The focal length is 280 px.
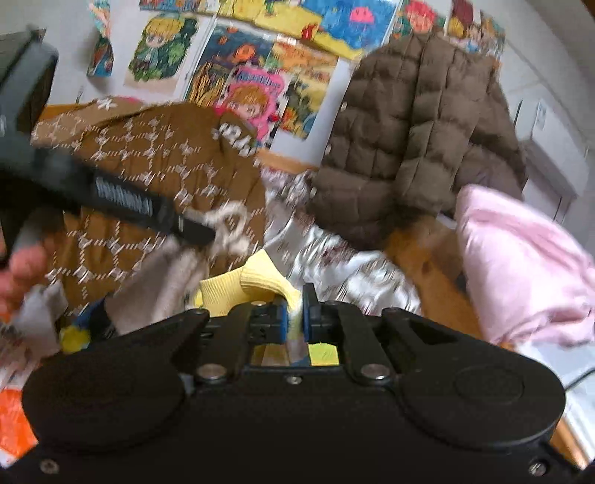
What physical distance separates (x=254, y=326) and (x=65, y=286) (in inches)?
17.02

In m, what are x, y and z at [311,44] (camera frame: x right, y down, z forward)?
(0.049, -0.719, 0.875)

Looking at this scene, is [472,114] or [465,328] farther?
[472,114]

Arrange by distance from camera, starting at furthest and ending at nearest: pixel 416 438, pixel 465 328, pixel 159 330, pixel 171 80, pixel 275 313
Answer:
pixel 171 80, pixel 465 328, pixel 275 313, pixel 159 330, pixel 416 438

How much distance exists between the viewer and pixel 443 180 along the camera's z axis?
1.306 feet

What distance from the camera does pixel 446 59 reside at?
44.3cm

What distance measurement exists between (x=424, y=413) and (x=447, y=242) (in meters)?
0.443

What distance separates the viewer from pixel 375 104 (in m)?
0.569

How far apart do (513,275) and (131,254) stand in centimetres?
56.8

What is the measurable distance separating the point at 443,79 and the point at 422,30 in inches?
28.20

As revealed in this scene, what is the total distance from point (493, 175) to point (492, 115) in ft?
0.483

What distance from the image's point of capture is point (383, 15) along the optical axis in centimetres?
82.1

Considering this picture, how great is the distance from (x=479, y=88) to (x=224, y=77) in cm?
87.1

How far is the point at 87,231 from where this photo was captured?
0.392 m

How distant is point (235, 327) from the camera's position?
79 mm

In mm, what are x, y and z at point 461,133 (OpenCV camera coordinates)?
(285, -176, 403)

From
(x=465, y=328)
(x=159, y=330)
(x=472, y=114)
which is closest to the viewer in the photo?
(x=159, y=330)

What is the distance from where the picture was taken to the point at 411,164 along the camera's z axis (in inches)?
17.20

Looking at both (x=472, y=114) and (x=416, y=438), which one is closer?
(x=416, y=438)

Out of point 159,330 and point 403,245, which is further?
point 403,245

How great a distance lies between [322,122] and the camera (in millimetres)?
984

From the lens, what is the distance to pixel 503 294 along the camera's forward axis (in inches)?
9.36

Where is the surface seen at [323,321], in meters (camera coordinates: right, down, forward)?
(0.009, 0.032, 0.096)
